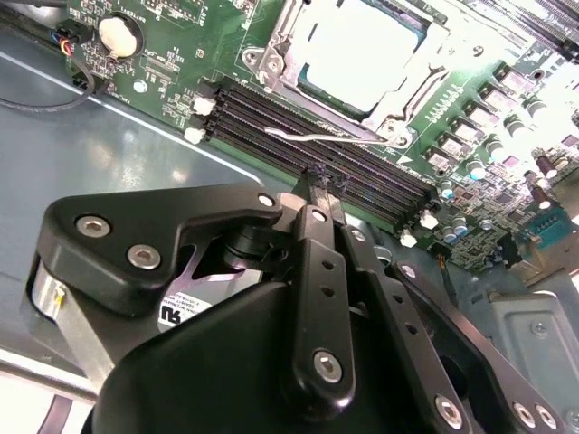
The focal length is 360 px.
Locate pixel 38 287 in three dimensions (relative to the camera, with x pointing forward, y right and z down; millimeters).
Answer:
(73, -52, 15)

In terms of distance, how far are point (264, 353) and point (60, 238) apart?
4.4 cm

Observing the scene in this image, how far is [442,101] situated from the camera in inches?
7.26

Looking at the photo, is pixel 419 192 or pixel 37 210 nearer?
pixel 37 210

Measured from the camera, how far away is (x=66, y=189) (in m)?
0.166

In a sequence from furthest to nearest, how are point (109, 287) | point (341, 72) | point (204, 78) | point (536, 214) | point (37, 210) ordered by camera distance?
1. point (536, 214)
2. point (204, 78)
3. point (341, 72)
4. point (37, 210)
5. point (109, 287)

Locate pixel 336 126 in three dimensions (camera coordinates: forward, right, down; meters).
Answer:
(0.202, 0.028, -0.050)

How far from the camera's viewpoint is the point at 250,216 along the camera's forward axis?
0.340ft

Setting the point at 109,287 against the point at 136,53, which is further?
the point at 136,53

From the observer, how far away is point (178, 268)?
9.5 centimetres

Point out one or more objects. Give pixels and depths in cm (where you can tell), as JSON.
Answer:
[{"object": "silvery cpu cover", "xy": [272, 63], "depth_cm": 18.1}, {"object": "thin wire locking lever", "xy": [312, 136]}]

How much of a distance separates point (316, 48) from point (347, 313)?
137 mm

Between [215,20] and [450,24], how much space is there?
0.111 m

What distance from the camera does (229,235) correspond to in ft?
0.351

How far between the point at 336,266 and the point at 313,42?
121 millimetres

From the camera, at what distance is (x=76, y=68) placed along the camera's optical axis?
20.5 centimetres

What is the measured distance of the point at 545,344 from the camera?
0.181 m

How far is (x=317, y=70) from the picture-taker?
0.579 feet
